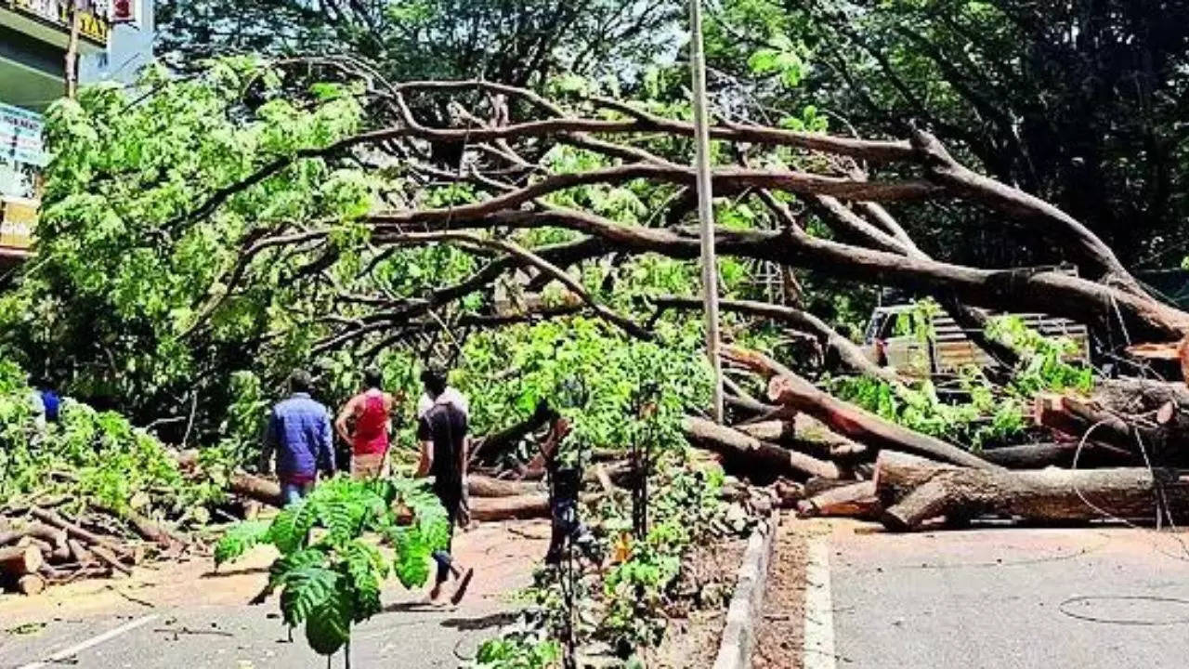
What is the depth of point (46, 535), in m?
10.469
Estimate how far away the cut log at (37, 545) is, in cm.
1031.2
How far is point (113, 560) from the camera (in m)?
10.523
